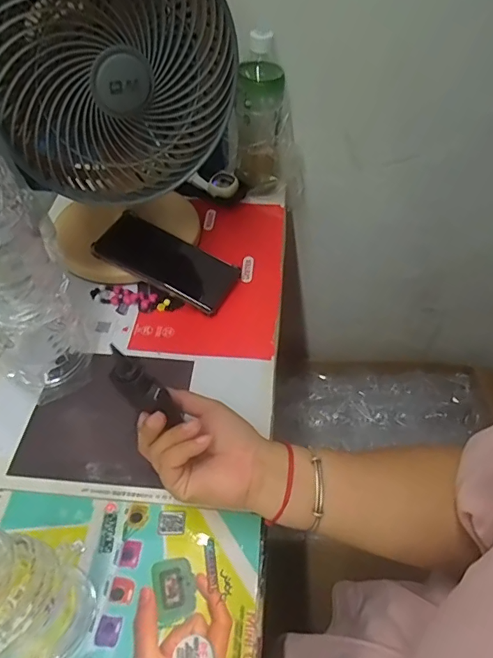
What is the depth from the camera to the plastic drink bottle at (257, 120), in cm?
64.4
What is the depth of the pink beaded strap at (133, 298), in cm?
56.4
